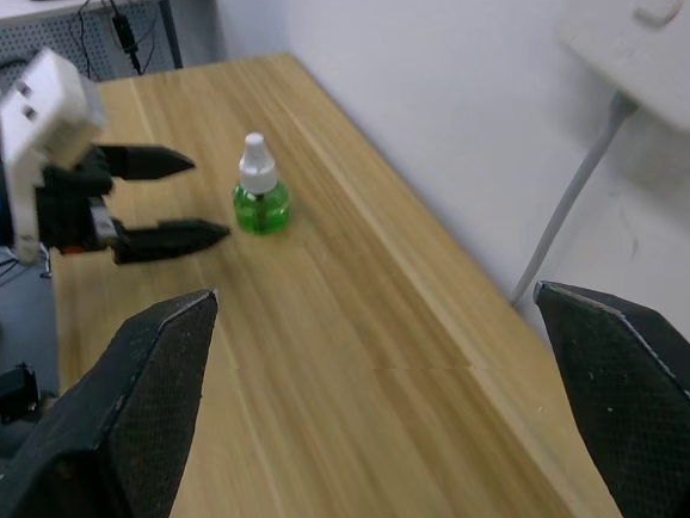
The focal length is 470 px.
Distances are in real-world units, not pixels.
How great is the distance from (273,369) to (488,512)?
0.463ft

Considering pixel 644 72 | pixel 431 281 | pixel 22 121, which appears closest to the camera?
pixel 644 72

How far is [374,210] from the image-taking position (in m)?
0.391

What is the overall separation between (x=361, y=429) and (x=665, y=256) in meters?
0.184

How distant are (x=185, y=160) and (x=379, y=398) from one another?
23.8cm

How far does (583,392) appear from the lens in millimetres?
85

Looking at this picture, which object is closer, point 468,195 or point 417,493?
point 417,493

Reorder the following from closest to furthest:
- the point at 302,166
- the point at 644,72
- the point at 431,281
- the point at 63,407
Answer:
the point at 63,407
the point at 644,72
the point at 431,281
the point at 302,166

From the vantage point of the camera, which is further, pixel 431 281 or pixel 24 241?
pixel 431 281

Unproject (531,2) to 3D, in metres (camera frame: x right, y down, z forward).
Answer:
(0.105, -0.144, 0.257)

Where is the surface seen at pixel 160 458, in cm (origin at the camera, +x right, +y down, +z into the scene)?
(-2.8, 3.0, 7.0)

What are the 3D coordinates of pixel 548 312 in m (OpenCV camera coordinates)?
(0.043, 0.011, 0.098)

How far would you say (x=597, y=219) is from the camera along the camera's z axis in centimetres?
26.2

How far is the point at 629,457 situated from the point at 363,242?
29.6cm

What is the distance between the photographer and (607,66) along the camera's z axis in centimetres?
20.4

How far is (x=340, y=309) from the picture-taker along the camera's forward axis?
12.55 inches

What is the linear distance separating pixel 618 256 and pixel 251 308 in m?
0.225

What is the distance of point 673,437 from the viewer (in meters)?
0.064

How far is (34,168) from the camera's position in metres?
0.244

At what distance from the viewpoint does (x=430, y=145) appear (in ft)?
1.310

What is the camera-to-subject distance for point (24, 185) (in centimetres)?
24.5

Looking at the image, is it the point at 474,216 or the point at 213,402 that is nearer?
the point at 213,402

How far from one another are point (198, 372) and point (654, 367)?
0.077 metres
